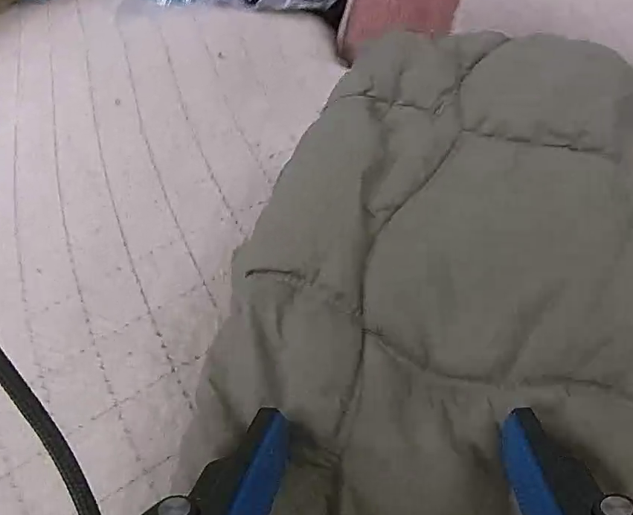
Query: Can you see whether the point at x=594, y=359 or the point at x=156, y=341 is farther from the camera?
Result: I'd go with the point at x=156, y=341.
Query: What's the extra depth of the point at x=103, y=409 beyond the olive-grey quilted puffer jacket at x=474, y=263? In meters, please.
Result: That's about 0.040 meters.
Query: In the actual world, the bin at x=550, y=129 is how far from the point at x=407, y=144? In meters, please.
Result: I can't see the bin here.
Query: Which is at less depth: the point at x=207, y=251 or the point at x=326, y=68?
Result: It looks like the point at x=207, y=251 is nearer.
